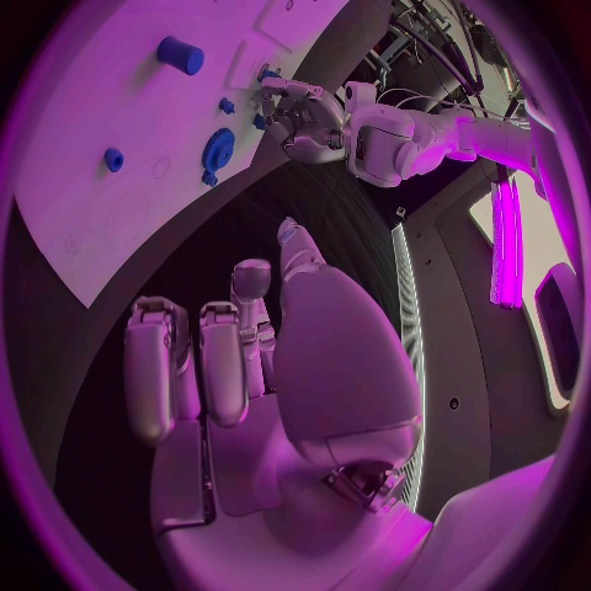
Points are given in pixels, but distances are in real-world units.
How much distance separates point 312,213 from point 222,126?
0.94m

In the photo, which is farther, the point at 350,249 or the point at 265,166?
the point at 350,249

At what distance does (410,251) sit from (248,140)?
260.3cm

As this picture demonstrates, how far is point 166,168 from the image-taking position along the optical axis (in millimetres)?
140

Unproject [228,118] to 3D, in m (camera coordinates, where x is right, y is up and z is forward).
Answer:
(-0.088, 0.199, 0.174)

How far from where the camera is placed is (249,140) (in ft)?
0.88

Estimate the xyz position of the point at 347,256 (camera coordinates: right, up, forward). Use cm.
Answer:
(41.8, 22.6, 116.2)

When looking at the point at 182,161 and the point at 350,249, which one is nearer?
the point at 182,161

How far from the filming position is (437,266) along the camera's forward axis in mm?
1549

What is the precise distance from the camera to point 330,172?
5.517 feet

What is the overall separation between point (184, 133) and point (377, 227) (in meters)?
2.53

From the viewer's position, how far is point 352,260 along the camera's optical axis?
119.8 centimetres

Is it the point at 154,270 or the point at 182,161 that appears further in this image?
the point at 154,270

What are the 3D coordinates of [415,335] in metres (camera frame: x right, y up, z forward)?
(1.231, -0.319, 1.349)

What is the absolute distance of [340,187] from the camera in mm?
1697

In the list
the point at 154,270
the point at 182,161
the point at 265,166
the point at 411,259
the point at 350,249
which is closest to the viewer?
the point at 182,161

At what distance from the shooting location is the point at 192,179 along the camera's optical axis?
20.0 cm

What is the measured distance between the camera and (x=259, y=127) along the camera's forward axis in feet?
0.77

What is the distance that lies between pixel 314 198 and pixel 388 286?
42.07 inches

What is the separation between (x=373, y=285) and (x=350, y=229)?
0.44 meters

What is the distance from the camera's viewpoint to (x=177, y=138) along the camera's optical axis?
0.412 feet

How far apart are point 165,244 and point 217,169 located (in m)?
0.14

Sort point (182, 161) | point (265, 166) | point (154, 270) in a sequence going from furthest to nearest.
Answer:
point (265, 166), point (154, 270), point (182, 161)
